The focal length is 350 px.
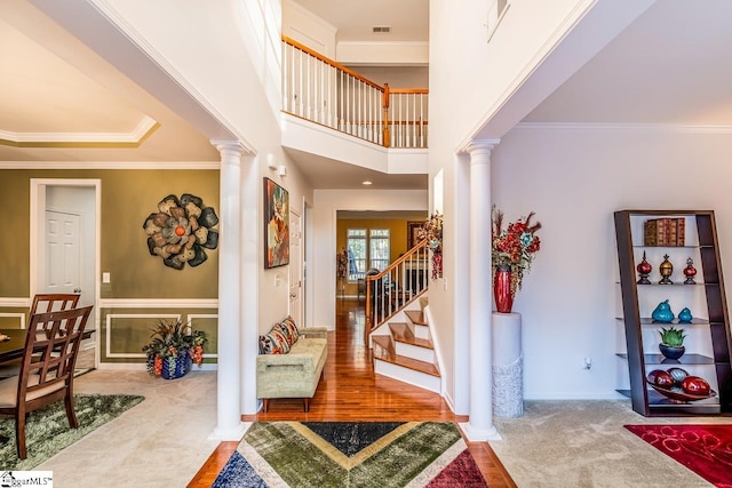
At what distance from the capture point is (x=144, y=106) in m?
2.71

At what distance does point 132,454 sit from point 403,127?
539 cm

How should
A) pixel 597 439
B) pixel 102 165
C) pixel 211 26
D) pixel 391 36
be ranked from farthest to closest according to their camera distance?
pixel 391 36 > pixel 102 165 > pixel 597 439 > pixel 211 26

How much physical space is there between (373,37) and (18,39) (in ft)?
18.2

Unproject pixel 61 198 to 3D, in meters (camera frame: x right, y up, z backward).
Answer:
(-4.40, 0.66, -5.04)

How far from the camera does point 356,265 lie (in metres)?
12.0

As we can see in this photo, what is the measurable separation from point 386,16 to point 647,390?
6.35 meters

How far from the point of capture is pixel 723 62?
2473mm

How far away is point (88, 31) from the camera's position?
1.41 metres

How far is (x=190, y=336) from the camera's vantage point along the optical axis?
4.42 m

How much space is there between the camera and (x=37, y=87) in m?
2.80

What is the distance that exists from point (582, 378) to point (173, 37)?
14.9ft

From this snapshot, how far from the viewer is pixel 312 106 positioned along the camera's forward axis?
207 inches

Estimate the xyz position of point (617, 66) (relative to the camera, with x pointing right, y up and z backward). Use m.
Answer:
(1.82, 1.29, -2.53)

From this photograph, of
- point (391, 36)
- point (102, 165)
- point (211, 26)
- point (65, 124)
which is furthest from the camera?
point (391, 36)

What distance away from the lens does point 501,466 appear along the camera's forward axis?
248 cm

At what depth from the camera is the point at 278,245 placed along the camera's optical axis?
385 cm

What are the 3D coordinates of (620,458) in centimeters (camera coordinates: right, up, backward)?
(187, -158, -257)

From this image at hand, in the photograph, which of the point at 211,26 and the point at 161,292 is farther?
the point at 161,292

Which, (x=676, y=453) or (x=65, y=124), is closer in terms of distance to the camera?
(x=676, y=453)

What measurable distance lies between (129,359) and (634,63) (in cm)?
604

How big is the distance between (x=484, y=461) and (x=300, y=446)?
1.39 m

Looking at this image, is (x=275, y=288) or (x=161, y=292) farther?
(x=161, y=292)
